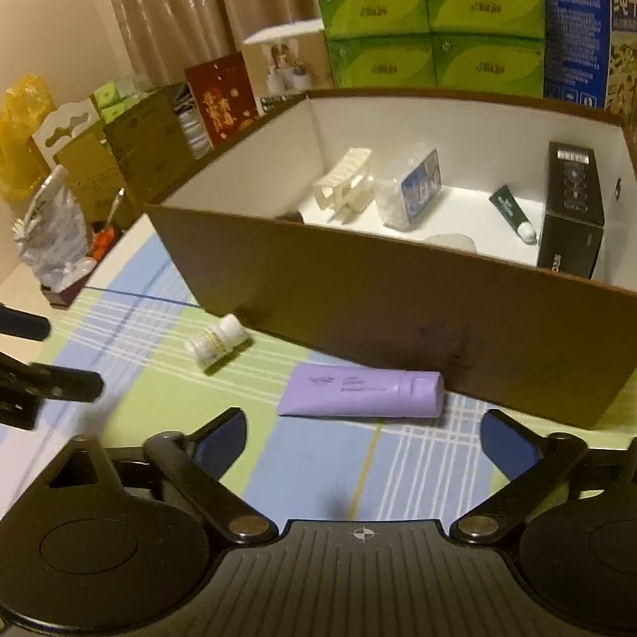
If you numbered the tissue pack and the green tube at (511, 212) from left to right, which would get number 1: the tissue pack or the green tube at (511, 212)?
The tissue pack.

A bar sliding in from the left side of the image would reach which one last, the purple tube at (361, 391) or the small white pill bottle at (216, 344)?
The purple tube.

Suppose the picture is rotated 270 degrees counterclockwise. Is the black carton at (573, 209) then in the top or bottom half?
Bottom.

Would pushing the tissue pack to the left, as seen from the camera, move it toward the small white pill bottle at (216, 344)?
Yes.

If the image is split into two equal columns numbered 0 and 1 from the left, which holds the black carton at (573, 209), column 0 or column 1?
Column 1.

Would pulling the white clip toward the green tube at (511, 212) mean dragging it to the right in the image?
Yes.

